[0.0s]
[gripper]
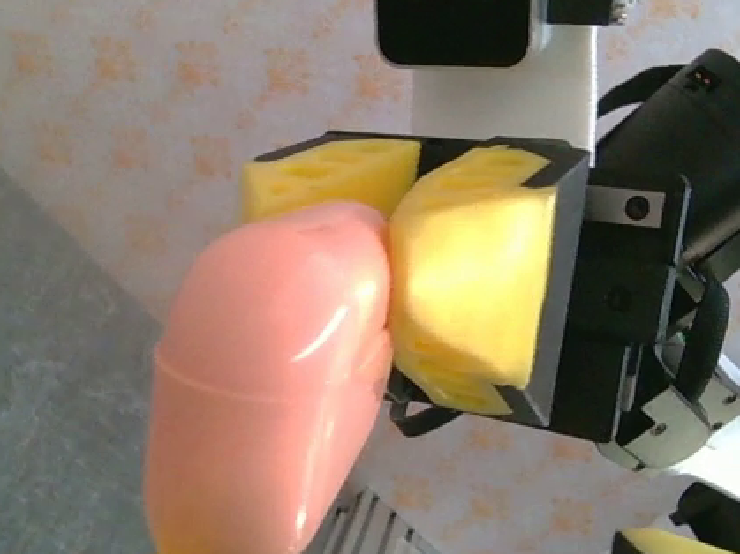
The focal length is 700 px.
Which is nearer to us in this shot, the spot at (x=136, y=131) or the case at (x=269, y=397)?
the case at (x=269, y=397)
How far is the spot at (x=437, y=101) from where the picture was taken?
19.5cm
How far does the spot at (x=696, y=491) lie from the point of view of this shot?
45.8cm
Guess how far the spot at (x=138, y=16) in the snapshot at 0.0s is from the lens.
72.8cm
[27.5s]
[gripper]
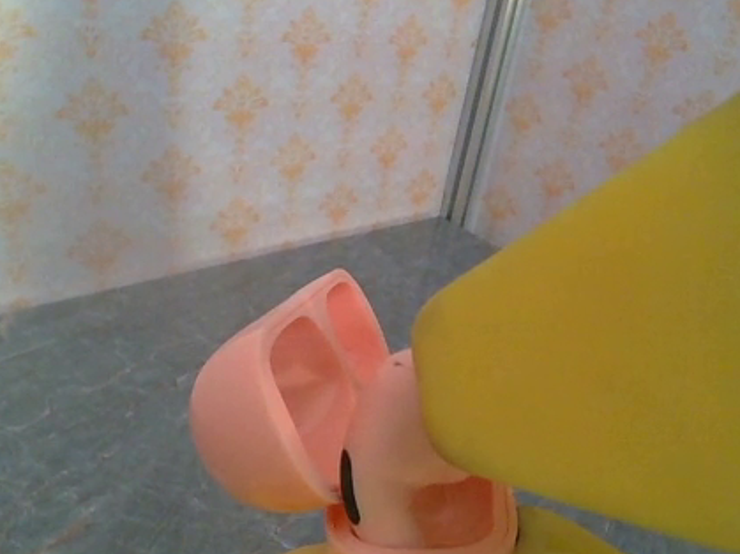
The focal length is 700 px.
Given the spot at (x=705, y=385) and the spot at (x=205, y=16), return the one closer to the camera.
the spot at (x=705, y=385)
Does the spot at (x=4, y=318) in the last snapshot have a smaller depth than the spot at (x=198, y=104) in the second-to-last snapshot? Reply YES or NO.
YES
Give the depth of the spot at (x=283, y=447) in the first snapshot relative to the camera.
7.5cm
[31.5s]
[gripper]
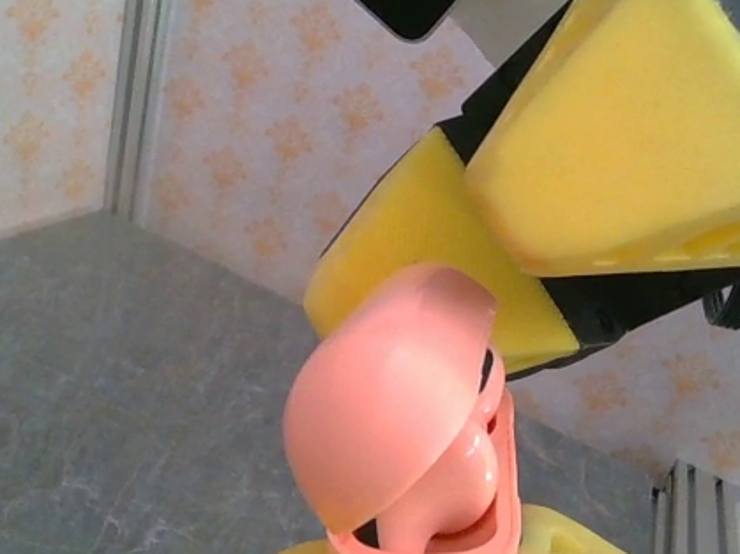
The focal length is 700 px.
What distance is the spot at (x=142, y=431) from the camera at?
54.5cm
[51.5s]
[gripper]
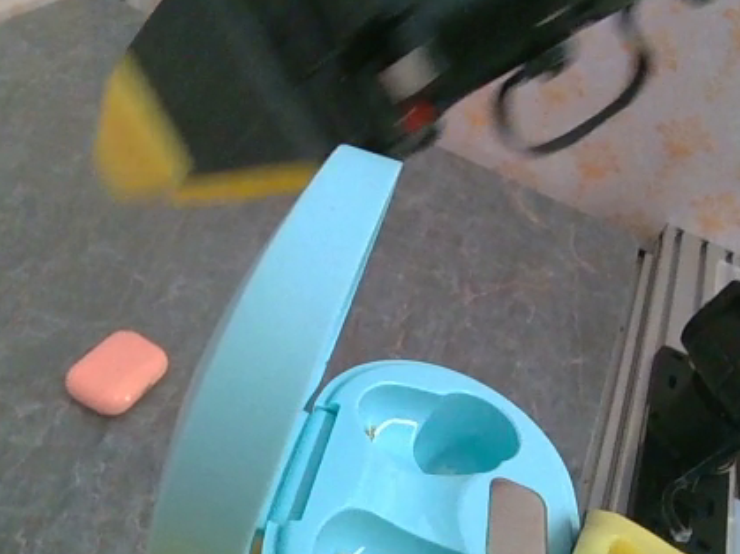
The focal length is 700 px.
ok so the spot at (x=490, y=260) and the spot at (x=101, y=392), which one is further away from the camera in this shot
the spot at (x=490, y=260)
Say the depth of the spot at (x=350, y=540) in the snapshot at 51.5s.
8.1cm
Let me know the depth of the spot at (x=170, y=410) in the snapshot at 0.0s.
7.6cm
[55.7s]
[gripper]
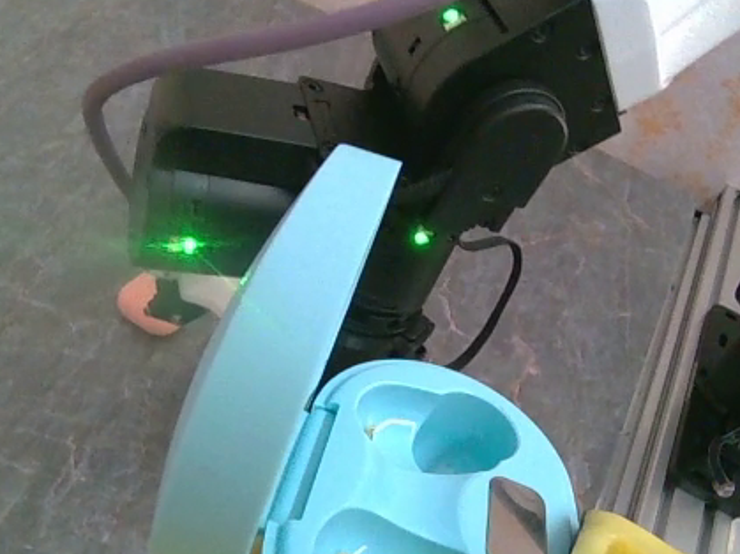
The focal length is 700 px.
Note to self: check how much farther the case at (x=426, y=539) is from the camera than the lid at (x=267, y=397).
2.1cm
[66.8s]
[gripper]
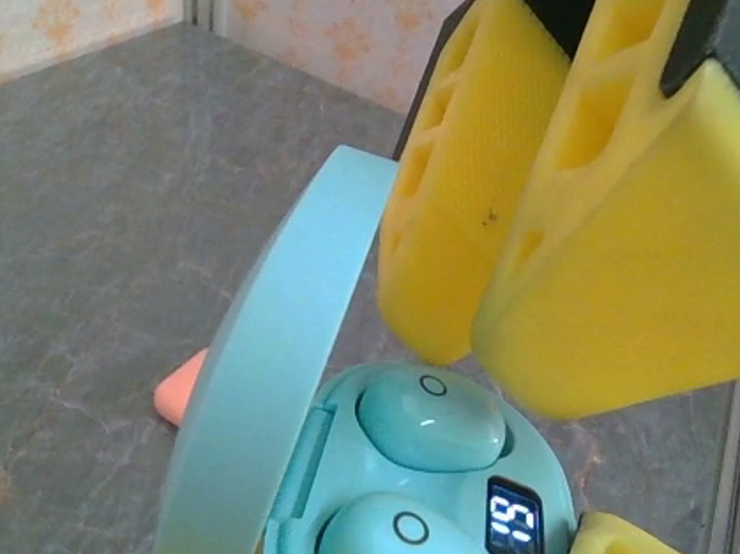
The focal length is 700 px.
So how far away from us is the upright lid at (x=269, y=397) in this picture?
5.8cm
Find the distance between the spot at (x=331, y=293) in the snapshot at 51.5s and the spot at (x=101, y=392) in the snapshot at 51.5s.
40.5cm
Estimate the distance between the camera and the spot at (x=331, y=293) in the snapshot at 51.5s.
6.6cm
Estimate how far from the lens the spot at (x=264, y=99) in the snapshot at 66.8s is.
75.3cm
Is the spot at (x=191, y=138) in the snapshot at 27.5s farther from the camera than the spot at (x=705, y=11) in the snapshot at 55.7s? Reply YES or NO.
YES
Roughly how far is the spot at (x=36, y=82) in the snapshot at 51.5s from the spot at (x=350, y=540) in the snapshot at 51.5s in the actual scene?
71.7cm
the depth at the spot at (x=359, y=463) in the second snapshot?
7.2cm
